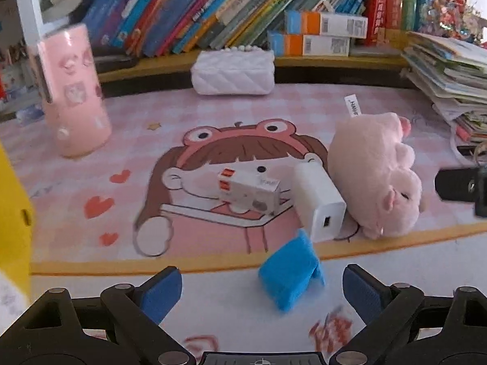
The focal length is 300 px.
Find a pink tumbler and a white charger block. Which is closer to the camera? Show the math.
Pink tumbler: at (74, 95), depth ≈ 29.4 cm
White charger block: at (320, 201), depth ≈ 21.2 cm
Depths: 21.2 < 29.4
Closer to the camera: white charger block
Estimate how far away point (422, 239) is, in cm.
23.9
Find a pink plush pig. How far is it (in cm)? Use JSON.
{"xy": [377, 172], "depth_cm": 21.7}
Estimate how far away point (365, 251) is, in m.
0.232
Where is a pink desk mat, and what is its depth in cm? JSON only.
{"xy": [222, 107], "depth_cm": 42.2}
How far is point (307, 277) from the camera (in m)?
0.192
